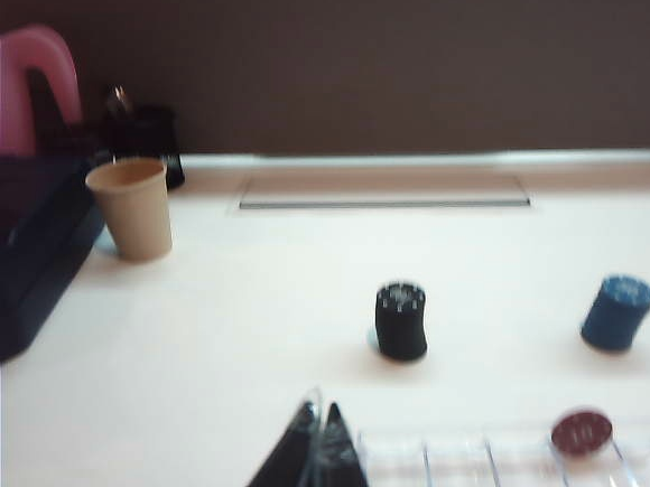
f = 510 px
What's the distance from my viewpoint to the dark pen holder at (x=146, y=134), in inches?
Approx. 25.5 in
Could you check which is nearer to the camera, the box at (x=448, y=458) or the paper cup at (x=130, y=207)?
The box
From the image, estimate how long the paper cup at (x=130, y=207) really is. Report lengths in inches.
Approx. 4.3 in
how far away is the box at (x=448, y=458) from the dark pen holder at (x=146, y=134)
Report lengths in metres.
Approx. 0.531 m
